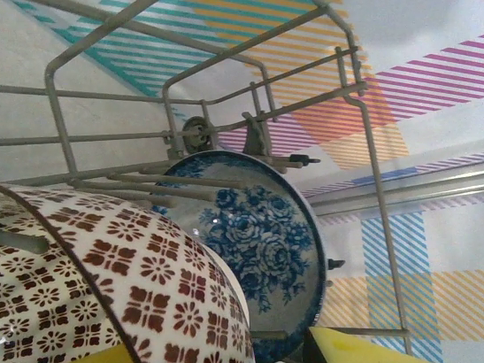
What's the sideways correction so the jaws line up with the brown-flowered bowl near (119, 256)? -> 25 millimeters to the left.
